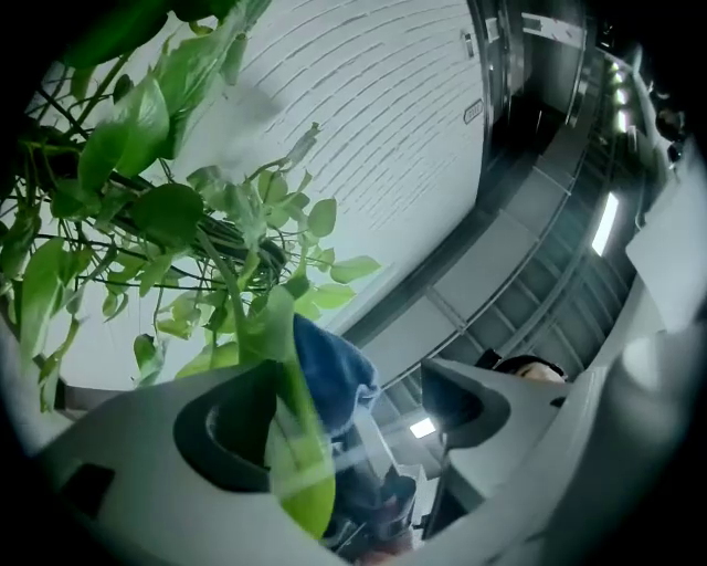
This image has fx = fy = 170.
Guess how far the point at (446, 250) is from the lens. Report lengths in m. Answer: 2.09 meters, roughly.
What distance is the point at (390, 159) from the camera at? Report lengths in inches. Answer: The camera is 31 inches from the point at (390, 159).
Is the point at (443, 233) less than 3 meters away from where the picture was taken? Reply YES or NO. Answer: YES
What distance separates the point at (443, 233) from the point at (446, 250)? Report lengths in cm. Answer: Around 29 centimeters.
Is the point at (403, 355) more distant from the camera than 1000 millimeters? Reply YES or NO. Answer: YES
